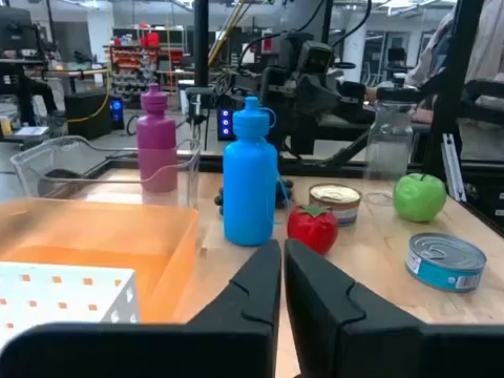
remaining gripper advance to the tin can seen at 445,261? Roughly is fine. Answer: 10 in.
what correction lines the end effector up with the tin can seen at 445,261? horizontal and vertical
Roughly is fine. Answer: 8 in to the right, 6 in down.
